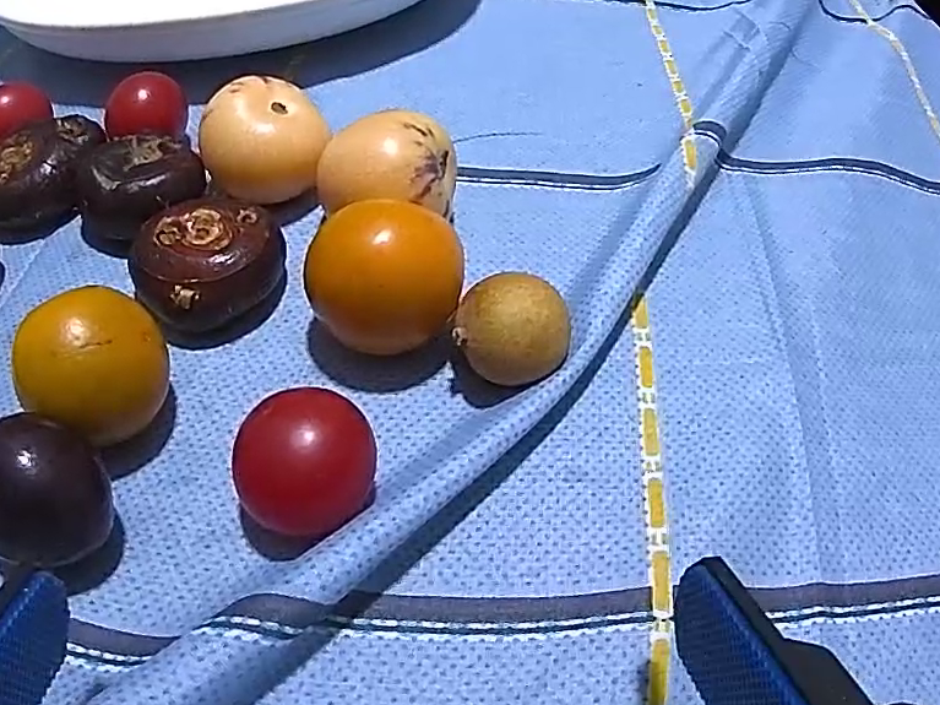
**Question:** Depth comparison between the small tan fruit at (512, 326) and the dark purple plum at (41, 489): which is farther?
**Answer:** The small tan fruit

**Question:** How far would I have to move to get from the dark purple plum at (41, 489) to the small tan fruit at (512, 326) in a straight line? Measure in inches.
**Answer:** 4.1 in

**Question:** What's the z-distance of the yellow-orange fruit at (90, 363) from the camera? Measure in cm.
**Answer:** 15.3 cm

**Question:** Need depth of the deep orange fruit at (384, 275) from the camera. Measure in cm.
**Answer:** 16.7 cm

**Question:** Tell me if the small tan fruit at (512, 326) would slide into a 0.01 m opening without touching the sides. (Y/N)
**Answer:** N

